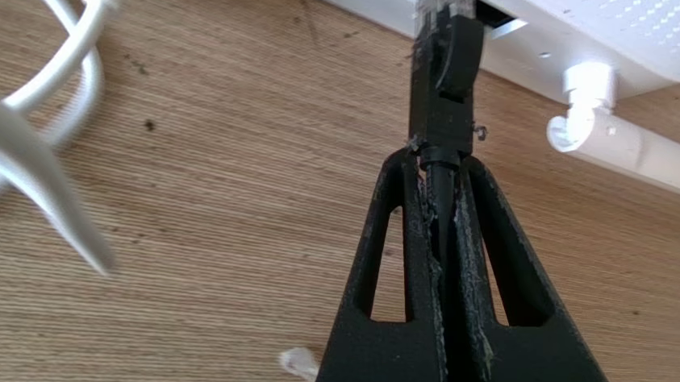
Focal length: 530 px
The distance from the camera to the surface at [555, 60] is 14 cm.
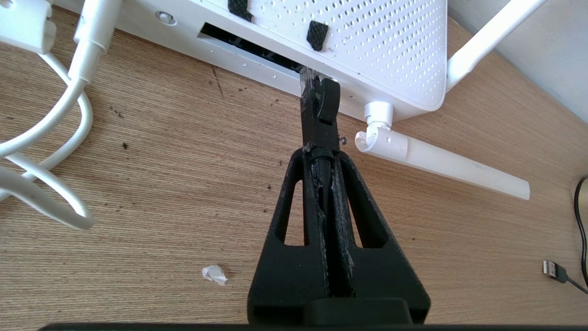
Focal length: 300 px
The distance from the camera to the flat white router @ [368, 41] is 13 cm.
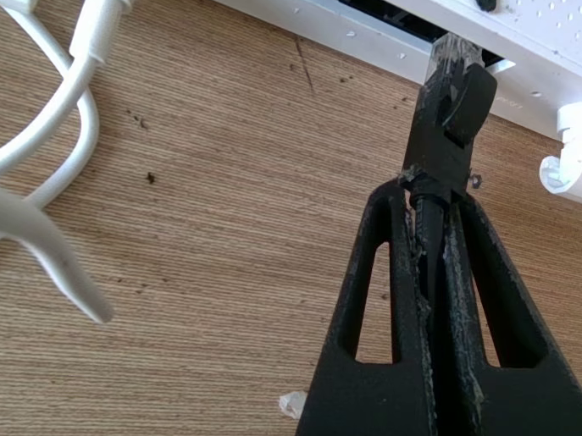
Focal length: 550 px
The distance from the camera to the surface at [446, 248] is 10 cm.
